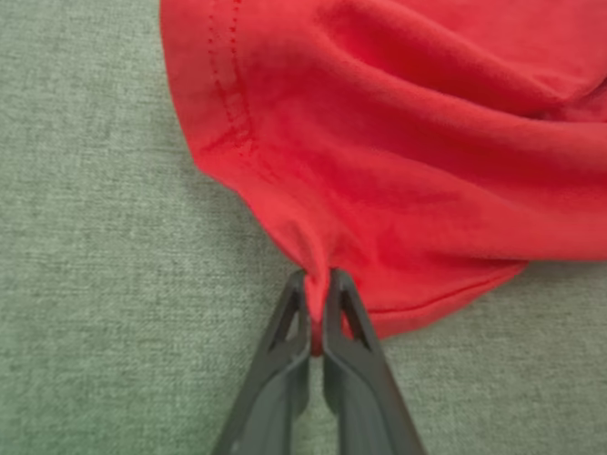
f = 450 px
- Does the garment at (457, 135) sit beyond the 200 millimeters mark from the camera?
- No
- Is pixel (228, 131) at a shallower depth than pixel (338, 342)?
- No
- How far apart are pixel (169, 145) and the garment at (457, 135) in real space, point to point?
- 84 millimeters
